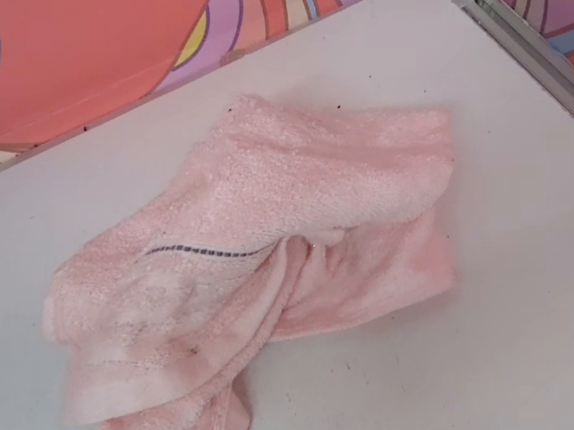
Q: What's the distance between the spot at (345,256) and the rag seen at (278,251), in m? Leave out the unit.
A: 0.049
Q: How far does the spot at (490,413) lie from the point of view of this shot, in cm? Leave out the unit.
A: 25.5
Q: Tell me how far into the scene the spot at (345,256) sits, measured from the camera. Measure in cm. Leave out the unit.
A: 31.6
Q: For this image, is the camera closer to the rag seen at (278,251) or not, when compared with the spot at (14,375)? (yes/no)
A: yes
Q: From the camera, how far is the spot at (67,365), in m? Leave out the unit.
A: 0.317
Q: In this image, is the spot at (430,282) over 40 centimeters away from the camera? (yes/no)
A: no
